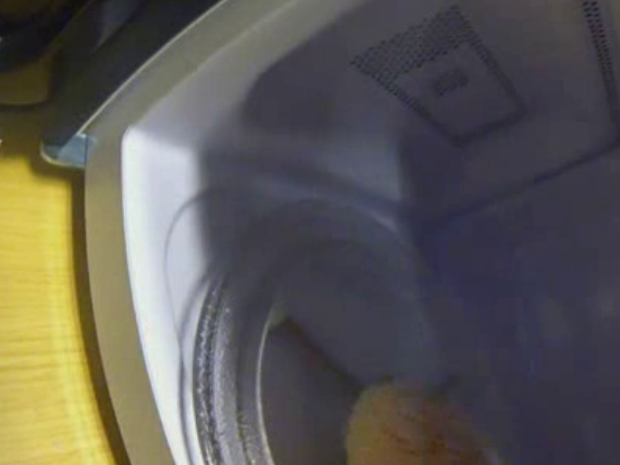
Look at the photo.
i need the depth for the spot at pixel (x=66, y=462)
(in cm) 14.3 centimeters
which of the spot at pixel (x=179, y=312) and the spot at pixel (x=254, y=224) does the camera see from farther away the spot at pixel (x=254, y=224)
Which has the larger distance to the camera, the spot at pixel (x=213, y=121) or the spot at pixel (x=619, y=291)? the spot at pixel (x=619, y=291)
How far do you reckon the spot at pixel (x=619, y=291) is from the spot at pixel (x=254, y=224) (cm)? 28.6 centimeters
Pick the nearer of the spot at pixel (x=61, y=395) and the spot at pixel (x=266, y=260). the spot at pixel (x=61, y=395)
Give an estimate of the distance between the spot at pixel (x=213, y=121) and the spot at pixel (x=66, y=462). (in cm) 15.0 centimeters
